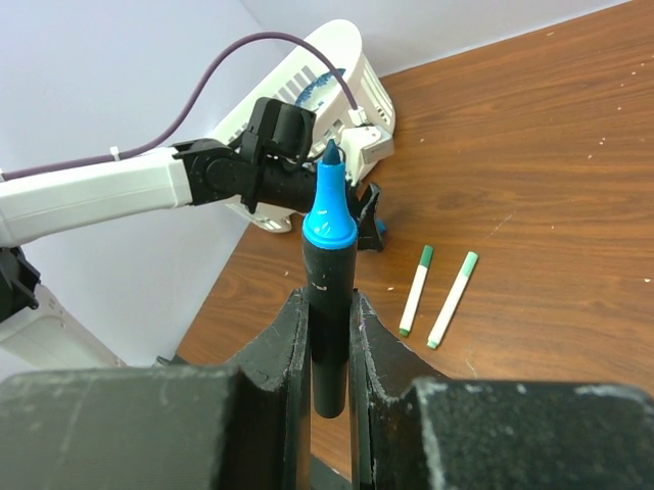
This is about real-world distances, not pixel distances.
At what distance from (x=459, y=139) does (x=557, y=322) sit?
1.073ft

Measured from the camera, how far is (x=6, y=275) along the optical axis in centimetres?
35.8

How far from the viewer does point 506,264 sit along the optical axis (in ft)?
1.47

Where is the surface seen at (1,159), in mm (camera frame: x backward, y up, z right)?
(-628, 145, -528)

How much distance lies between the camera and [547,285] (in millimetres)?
408

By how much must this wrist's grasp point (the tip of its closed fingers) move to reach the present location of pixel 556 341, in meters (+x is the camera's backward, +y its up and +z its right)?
(-0.225, -0.067, 0.210)

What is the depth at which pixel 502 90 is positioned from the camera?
0.60m

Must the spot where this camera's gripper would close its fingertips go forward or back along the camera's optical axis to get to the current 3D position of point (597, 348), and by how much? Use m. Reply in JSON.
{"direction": "forward", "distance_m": 0.201}

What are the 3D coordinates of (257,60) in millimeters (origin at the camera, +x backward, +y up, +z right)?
(-914, 437, -179)

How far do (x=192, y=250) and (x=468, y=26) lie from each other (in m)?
0.68

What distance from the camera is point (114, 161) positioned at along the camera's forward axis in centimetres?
39.6

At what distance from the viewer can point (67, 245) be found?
2.302ft

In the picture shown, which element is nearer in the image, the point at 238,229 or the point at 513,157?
the point at 513,157

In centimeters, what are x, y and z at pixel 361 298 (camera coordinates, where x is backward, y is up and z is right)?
(-13.2, -1.6, 0.9)

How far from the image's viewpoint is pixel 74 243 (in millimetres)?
709

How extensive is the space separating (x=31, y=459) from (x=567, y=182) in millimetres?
521

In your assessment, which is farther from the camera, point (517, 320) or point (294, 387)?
point (517, 320)

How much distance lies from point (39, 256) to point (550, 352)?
2.530 ft

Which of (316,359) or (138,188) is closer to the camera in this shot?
(316,359)

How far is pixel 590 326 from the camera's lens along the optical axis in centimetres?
36.4

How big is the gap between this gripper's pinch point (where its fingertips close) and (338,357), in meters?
0.02

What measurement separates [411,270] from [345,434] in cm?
21.9

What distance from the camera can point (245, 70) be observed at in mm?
897

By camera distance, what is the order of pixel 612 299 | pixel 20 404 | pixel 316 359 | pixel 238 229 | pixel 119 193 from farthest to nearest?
pixel 238 229 → pixel 119 193 → pixel 612 299 → pixel 316 359 → pixel 20 404

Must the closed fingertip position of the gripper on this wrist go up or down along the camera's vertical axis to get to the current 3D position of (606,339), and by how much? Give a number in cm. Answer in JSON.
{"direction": "down", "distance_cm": 6.0}

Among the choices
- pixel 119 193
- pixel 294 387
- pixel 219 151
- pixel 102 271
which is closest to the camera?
pixel 294 387

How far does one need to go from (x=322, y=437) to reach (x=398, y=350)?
1.466 feet
